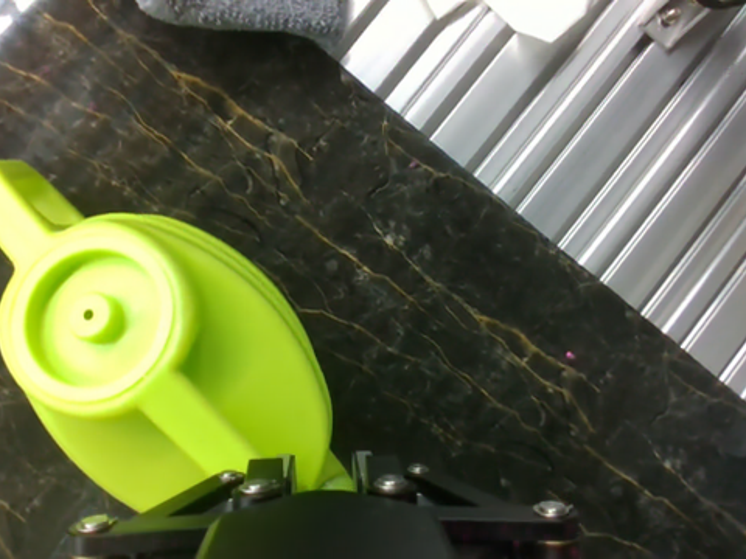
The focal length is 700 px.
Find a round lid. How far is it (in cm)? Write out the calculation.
Location: (95, 328)
Opposite edges: (20, 385), (165, 256)
Apparent size = √((165 − 20)² + (385 − 256)²) = 194 px
True size ≈ 7.8 cm
Depth = focal length × true size ÷ apparent size = 700 × 7.8 ÷ 194 = 28.1 cm
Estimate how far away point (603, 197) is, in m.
0.497
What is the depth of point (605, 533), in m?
0.500
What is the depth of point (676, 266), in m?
0.505
